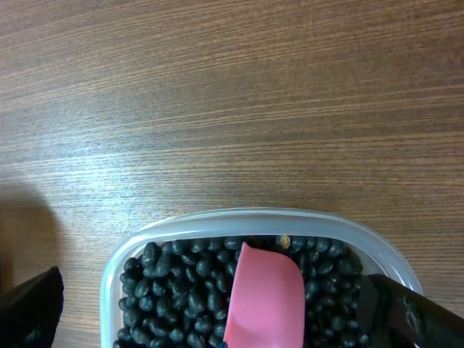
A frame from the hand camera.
In the wrist camera view, aligning the jaws with the pink scoop takes a move of 24 mm right and 42 mm down.
Lining my fingers up with the bowl seen at (x=241, y=221) takes a sideways move of 13 mm right.
From where the picture was taken, the bowl seen at (x=241, y=221) is about 156 mm away.
The along-axis distance from the fingertips to the pink scoop works out to 34 mm.
